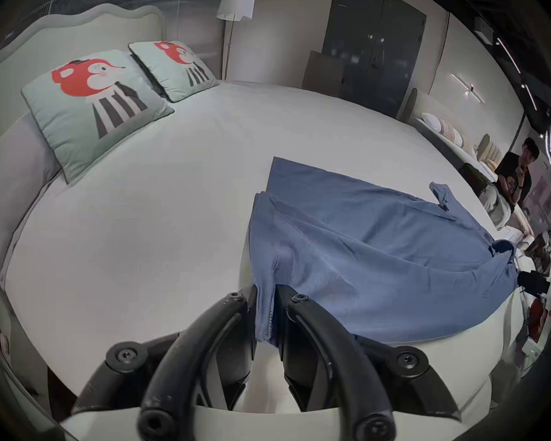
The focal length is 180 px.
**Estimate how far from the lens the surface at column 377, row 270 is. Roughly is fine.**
Roughly 176 millimetres

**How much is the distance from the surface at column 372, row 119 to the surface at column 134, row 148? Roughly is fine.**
Roughly 1013 millimetres

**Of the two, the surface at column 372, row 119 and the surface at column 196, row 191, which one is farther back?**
The surface at column 372, row 119

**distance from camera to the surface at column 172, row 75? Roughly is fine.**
Roughly 513 millimetres

